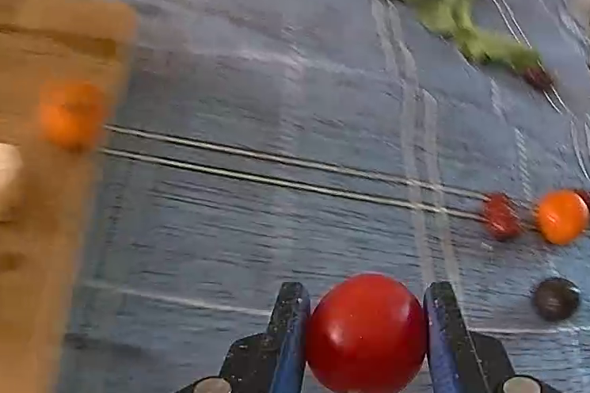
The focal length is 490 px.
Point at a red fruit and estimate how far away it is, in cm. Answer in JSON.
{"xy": [498, 212], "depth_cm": 26.4}
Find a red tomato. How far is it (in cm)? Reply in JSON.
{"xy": [367, 330], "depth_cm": 10.3}
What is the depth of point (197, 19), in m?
0.281
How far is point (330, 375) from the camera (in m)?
0.104
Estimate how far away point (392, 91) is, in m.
0.304
